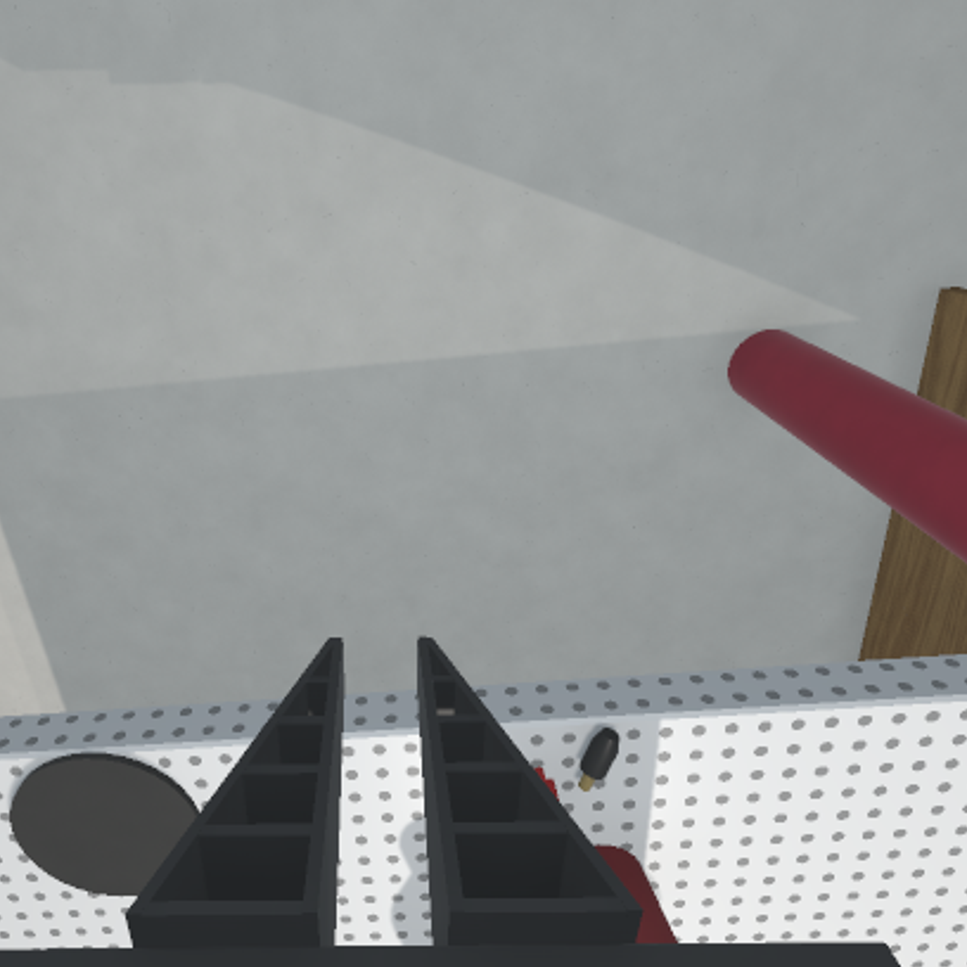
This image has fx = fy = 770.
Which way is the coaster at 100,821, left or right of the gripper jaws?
left
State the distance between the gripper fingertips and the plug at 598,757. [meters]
0.210
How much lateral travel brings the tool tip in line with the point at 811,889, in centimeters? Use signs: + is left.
-20.9
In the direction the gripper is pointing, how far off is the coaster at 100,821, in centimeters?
13.1
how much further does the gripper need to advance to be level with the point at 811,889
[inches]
5.0
